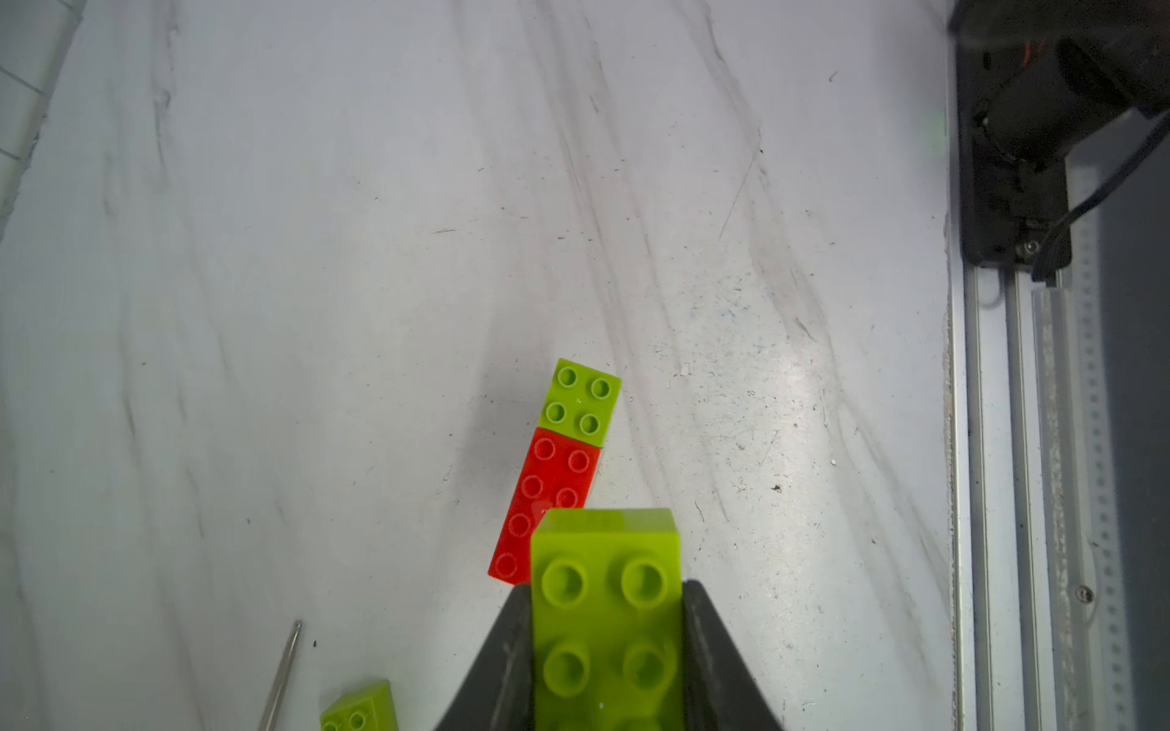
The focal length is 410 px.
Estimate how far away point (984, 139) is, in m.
0.31
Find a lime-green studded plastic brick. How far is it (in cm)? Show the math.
Pixel: (582, 391)
Edges: (548, 392), (612, 413)
Apparent span = √((612 − 548)² + (413 − 392)²) = 67 px
True span ≈ 3.2 cm
Depth = focal length × true span ÷ apparent span = 410 × 3.2 ÷ 67 = 19.6 cm
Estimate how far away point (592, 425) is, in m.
0.19
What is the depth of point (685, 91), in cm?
32.1
